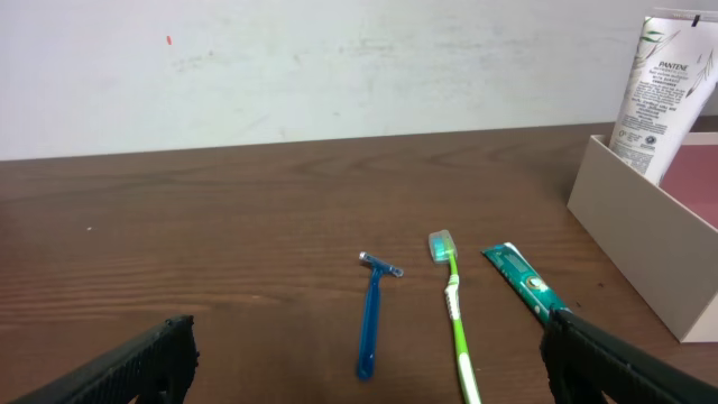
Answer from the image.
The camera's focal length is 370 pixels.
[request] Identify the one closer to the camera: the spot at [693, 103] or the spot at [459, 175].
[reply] The spot at [693, 103].
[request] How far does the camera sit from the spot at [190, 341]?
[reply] Roughly 9.7 cm.
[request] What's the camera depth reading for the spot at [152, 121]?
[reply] Roughly 56.8 cm.
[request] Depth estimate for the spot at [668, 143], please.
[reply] Roughly 32.1 cm.
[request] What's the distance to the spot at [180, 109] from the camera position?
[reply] Roughly 56.2 cm.
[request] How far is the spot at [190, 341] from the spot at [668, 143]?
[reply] Roughly 40.0 cm.
